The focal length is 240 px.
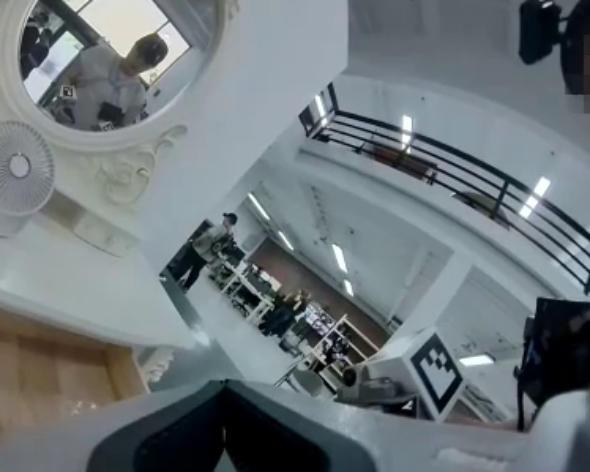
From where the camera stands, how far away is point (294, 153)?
3.355 metres

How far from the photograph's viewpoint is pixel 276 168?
3.723 m

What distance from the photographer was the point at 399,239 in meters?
3.263

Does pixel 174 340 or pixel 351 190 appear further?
pixel 351 190

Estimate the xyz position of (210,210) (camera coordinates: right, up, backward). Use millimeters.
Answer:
(-334, 108, -920)

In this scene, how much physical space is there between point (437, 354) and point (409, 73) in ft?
12.619

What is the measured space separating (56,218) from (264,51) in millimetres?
812

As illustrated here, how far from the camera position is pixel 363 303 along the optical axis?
16.082ft

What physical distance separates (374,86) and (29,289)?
171.75 inches

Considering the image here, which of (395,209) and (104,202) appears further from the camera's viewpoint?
(395,209)

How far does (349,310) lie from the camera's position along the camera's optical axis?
15.750ft

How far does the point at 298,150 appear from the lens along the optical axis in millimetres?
3416

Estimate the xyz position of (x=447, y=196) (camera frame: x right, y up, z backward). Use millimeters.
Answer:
(1728, 464, -2650)

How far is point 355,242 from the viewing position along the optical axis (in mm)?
4262

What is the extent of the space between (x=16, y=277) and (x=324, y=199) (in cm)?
381.2

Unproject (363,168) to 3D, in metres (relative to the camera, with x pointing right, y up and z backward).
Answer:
(0.858, 0.835, -3.017)

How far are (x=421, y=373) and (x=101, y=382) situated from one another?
1.695ft

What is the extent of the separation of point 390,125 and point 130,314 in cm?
409.9

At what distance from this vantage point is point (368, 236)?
3.824 meters

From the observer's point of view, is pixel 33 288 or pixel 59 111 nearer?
pixel 33 288

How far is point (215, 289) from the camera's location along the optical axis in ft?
15.066

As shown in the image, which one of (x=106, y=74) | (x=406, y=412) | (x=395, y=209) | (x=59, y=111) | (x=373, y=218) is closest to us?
(x=406, y=412)

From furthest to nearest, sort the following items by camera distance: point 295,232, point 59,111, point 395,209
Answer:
1. point 295,232
2. point 395,209
3. point 59,111
